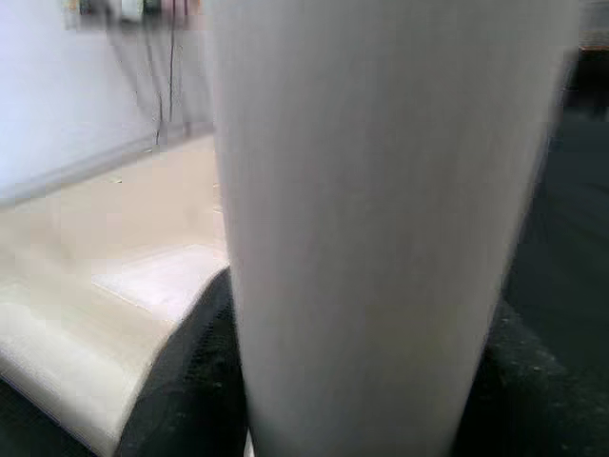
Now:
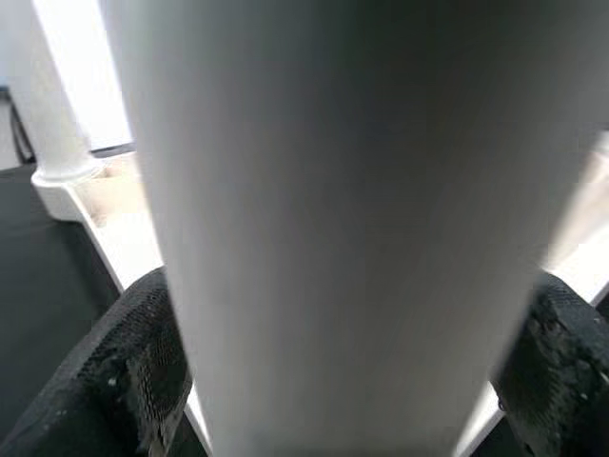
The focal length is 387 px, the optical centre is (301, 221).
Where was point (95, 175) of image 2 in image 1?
out of view
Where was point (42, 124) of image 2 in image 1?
out of view
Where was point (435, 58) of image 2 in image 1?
out of view
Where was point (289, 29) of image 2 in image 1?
out of view
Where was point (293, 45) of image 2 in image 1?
out of view
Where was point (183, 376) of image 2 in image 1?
on the gripper
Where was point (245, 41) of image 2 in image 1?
out of view
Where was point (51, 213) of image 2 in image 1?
out of view
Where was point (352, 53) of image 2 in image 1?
out of view
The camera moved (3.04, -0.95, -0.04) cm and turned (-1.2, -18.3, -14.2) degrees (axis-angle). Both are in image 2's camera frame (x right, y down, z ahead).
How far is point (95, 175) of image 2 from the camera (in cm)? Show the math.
Same point in image 1: out of view, so can't triangulate
Estimated depth ≈ 35.7 cm
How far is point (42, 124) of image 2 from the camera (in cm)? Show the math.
Same point in image 1: out of view, so can't triangulate
Estimated depth ≈ 32.3 cm
